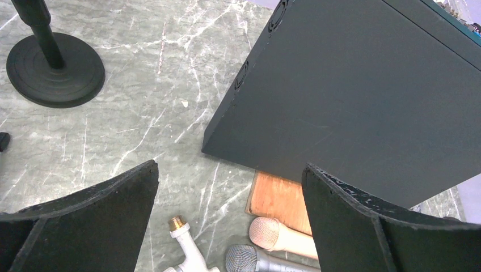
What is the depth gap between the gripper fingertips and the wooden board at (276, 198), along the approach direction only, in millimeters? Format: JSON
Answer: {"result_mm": 104}
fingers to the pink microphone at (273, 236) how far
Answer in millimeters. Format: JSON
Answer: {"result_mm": 253}
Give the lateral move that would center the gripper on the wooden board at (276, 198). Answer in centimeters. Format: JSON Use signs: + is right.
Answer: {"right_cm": 6.8}
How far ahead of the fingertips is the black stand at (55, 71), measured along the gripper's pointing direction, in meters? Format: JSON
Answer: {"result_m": 0.191}
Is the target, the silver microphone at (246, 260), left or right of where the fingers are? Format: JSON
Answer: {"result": "right"}
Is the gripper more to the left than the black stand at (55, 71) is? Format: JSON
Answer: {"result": false}
